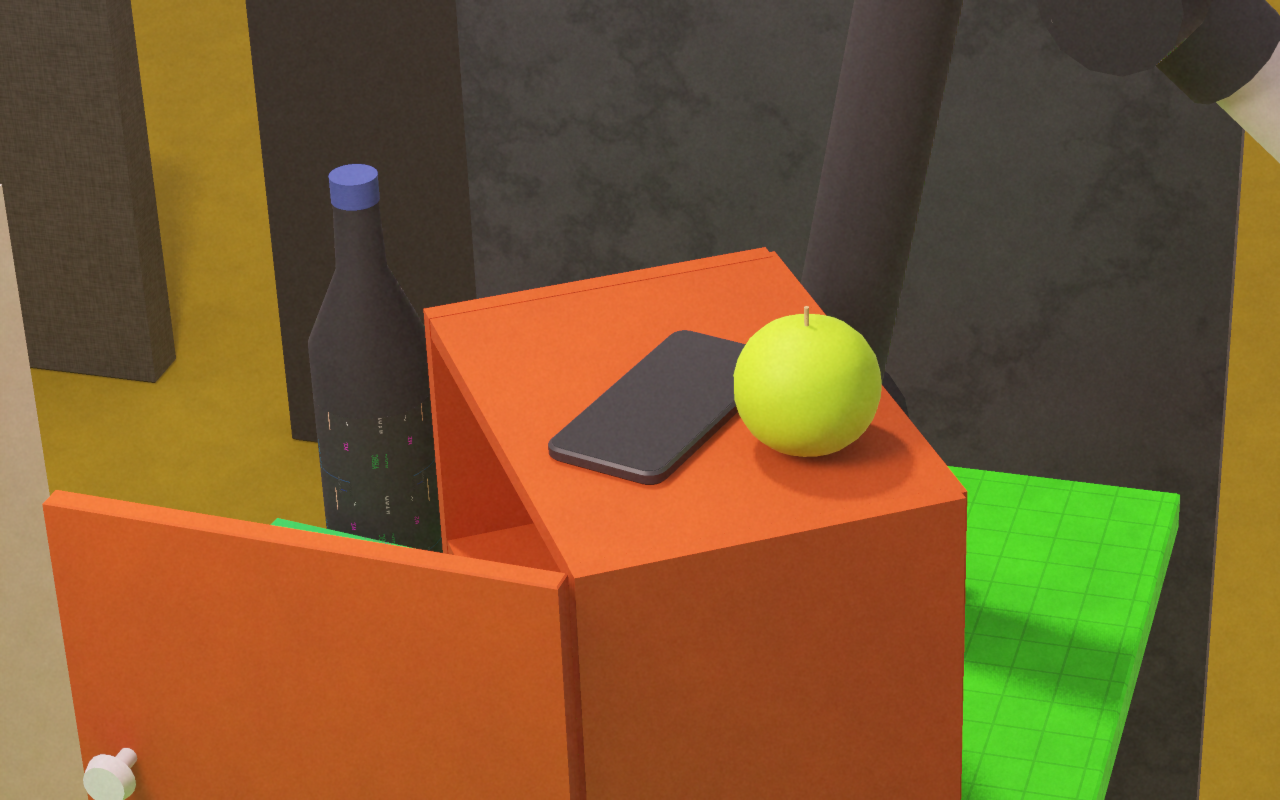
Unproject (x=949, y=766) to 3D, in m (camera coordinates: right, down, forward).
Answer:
(0.162, 0.191, 1.609)

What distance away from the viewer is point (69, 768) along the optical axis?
2.50 metres

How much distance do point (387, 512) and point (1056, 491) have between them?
46.9 cm

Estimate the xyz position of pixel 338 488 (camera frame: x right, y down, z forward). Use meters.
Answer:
(-0.192, 0.056, 1.961)

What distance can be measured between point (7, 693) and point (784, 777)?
3.203 feet

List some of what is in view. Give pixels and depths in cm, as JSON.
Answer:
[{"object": "bottle", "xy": [372, 384], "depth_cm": 191.4}]

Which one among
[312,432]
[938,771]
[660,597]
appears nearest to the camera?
[660,597]

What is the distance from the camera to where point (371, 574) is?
1507mm

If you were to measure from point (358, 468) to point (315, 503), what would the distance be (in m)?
1.62

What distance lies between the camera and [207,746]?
160.2 cm

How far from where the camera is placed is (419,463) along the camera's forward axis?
6.422ft

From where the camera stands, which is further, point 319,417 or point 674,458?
point 319,417

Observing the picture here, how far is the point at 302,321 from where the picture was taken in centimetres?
359.0

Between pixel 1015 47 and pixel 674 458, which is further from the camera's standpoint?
pixel 1015 47

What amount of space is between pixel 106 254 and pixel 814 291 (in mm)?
2020

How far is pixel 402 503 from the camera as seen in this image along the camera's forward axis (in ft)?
6.44

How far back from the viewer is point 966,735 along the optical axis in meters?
1.87

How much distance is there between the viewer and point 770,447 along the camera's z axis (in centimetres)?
156.2
